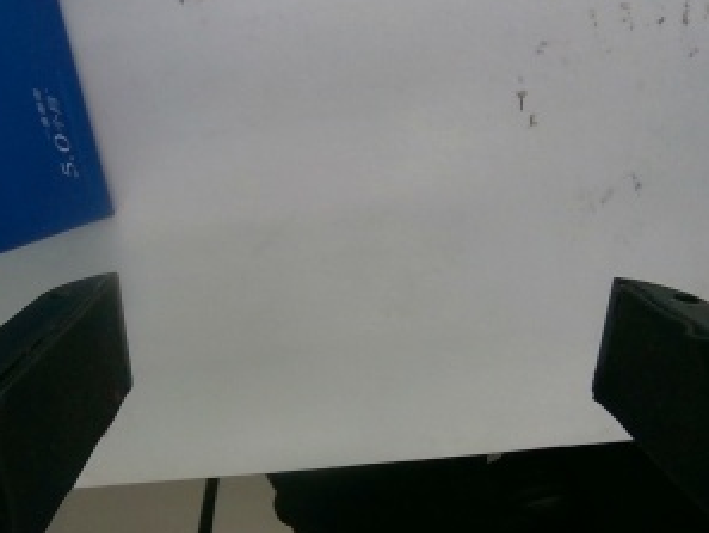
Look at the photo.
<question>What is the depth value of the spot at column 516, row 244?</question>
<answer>Maybe 23.3cm.</answer>
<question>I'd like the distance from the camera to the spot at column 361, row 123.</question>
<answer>The spot at column 361, row 123 sits about 21.8cm away.</answer>
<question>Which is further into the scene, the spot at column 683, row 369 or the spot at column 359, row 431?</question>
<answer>I think the spot at column 359, row 431.</answer>
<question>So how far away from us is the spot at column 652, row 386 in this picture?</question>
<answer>The depth is 8.4cm.</answer>
